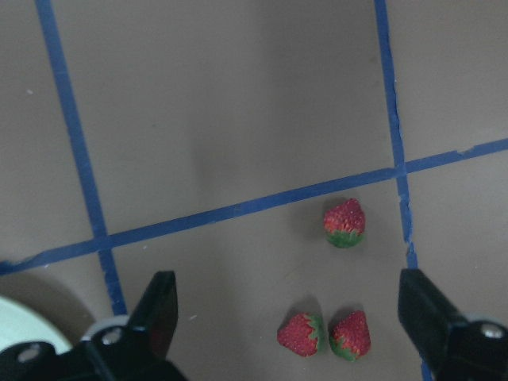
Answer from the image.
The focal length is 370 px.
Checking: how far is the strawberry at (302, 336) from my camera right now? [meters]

That's 0.277 meters.

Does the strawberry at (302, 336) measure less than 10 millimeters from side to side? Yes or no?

No

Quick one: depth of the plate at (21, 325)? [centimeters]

Roughly 24.9 centimeters from the viewpoint.

